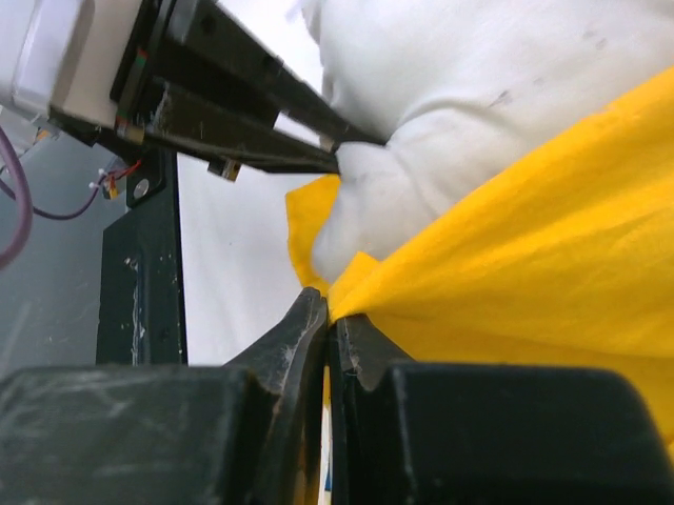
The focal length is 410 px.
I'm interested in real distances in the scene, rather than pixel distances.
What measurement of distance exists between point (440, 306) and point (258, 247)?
12.04 inches

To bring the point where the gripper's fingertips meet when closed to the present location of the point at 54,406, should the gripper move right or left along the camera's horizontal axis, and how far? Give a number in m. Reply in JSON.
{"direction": "left", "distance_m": 0.019}

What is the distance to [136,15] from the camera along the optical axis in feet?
0.517

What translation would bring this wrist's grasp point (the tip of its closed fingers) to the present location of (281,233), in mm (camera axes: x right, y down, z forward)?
(-50, -40, 256)

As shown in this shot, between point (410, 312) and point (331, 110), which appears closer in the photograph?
point (410, 312)

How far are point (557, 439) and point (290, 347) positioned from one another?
0.216ft

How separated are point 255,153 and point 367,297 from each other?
0.350 feet

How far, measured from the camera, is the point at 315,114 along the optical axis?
0.198m

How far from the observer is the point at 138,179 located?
569 mm

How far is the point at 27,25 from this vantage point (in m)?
0.119

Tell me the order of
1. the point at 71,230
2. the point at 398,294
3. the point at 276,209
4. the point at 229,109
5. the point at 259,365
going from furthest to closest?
the point at 71,230 → the point at 276,209 → the point at 229,109 → the point at 398,294 → the point at 259,365

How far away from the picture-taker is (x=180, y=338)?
0.425 metres

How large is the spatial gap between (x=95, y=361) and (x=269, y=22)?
1.579 feet

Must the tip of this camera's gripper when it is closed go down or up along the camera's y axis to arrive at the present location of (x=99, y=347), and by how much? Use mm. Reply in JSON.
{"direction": "down", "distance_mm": 91}

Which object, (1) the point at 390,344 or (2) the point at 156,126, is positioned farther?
(2) the point at 156,126

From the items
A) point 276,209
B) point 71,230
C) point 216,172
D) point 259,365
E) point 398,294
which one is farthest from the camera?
point 71,230

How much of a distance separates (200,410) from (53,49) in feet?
0.468

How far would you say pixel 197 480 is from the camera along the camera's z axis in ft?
0.092

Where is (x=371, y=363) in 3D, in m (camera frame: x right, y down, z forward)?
(0.007, 0.021, 0.081)

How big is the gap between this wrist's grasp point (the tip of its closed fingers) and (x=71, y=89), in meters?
0.125

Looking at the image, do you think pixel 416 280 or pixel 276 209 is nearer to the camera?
pixel 416 280

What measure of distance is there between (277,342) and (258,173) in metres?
0.386

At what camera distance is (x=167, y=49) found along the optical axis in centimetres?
16.2

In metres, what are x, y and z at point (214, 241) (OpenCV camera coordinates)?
(-0.133, -0.014, 0.453)

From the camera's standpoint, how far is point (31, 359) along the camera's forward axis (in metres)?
0.550

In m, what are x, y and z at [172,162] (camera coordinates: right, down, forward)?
(-0.219, -0.124, 0.549)

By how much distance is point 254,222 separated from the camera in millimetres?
432
